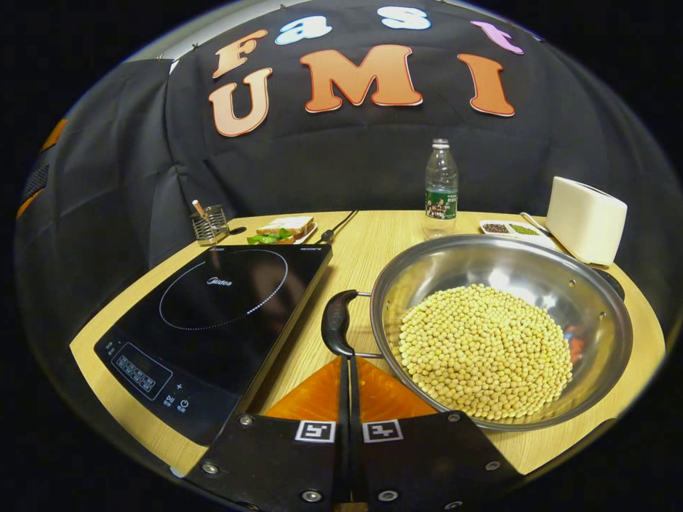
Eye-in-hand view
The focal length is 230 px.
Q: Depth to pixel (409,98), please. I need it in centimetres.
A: 42.6
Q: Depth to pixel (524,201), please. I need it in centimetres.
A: 48.6
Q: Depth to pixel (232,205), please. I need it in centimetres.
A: 75.2
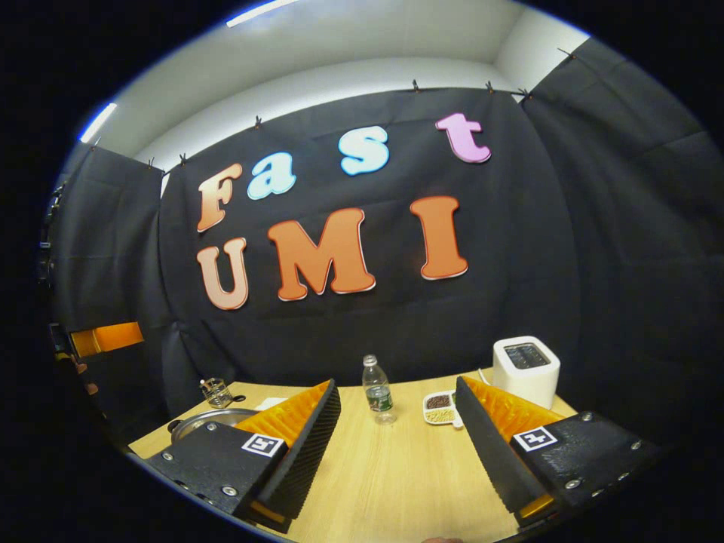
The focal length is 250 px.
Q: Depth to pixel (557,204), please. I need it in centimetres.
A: 68.3
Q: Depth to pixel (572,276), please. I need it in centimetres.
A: 67.6
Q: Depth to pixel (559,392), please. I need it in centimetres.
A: 66.6
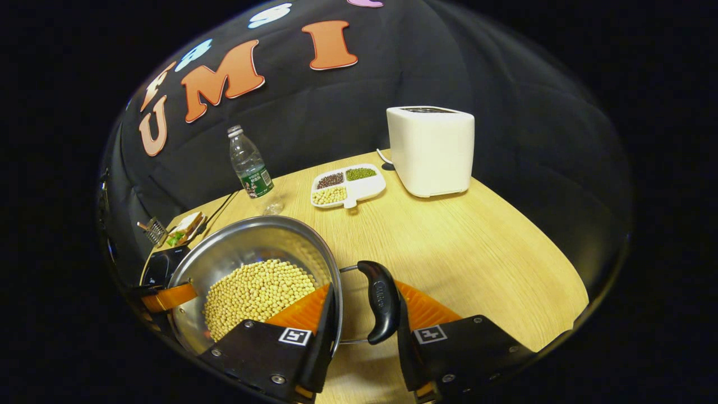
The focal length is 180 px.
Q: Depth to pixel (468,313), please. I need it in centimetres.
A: 13.6
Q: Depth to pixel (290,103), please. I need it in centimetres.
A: 50.2
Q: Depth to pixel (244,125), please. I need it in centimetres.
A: 49.1
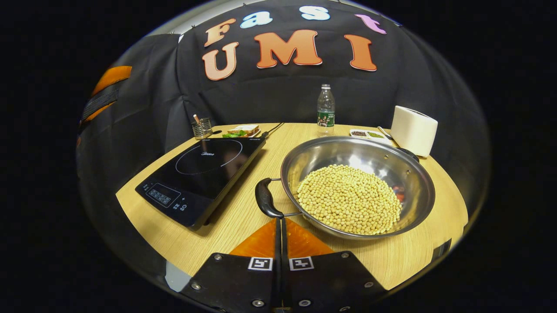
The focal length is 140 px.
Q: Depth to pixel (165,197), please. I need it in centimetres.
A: 16.3
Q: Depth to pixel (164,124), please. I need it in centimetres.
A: 65.0
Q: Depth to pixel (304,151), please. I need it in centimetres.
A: 25.3
